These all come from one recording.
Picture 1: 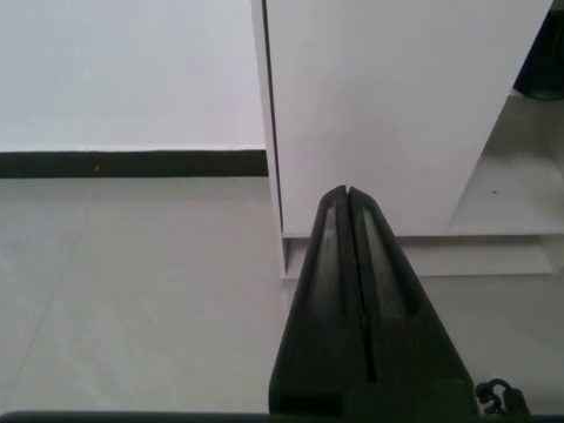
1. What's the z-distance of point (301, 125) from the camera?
The camera is 34.7 centimeters from point (301, 125).
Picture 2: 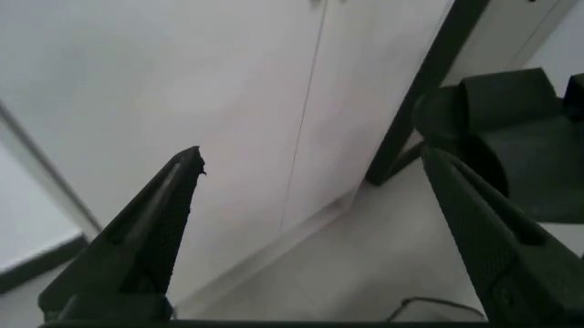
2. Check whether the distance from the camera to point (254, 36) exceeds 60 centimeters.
no
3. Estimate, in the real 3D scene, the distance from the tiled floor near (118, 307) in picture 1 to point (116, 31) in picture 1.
I get 37.1 centimeters.
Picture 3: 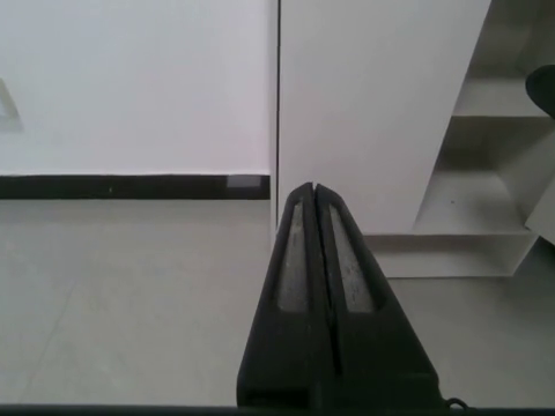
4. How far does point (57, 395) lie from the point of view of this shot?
It's about 50.5 centimeters away.
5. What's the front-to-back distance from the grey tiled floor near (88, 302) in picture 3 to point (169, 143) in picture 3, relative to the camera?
9.4 centimeters.
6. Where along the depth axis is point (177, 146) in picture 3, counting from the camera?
70.4 centimeters from the camera.
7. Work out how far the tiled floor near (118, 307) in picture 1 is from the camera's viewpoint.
55.7 centimeters or so.
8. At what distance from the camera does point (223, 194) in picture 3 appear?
76.8 centimeters or so.
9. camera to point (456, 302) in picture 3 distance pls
I'd say 63.7 centimeters.
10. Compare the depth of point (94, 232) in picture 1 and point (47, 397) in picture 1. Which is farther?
Point (94, 232) in picture 1, by depth.
